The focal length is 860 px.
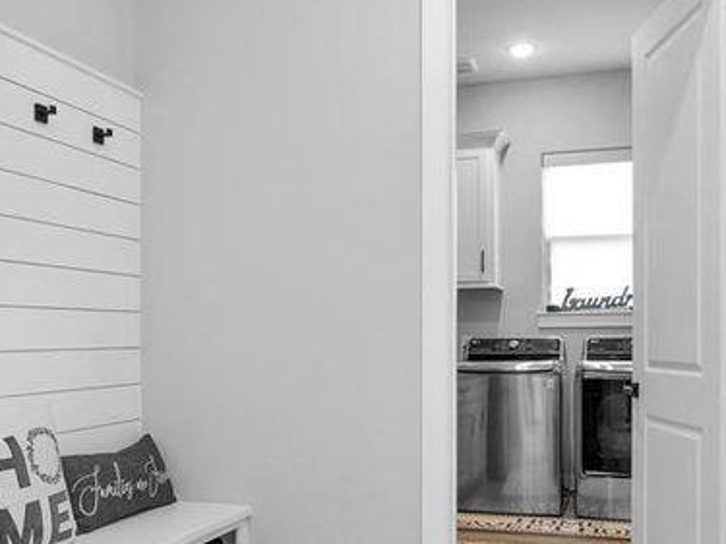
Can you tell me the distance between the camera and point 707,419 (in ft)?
8.57

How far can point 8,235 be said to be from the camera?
2500 millimetres

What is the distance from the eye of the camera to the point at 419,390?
2.74 metres

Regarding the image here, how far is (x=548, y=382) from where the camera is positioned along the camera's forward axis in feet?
16.7

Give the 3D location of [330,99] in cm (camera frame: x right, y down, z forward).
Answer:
(-11, -56, 292)

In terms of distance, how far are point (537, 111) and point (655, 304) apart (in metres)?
2.99

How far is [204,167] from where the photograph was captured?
3.07m

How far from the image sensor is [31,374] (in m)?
2.55

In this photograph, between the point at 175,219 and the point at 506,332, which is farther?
the point at 506,332

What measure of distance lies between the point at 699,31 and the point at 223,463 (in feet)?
6.95

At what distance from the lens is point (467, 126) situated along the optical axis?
5.98 metres

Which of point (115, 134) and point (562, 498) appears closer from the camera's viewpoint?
point (115, 134)

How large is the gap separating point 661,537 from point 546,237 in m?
3.03

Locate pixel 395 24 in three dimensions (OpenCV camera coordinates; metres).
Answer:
(0.11, -0.79, 2.86)

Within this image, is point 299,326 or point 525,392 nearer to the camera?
point 299,326

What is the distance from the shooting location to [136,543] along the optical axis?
238 centimetres

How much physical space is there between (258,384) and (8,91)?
1179 millimetres

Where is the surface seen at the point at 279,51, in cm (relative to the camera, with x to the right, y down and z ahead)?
(-28, -73, 300)

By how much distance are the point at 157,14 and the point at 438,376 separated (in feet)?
5.40

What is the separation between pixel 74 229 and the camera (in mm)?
2783

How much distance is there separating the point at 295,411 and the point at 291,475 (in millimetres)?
216
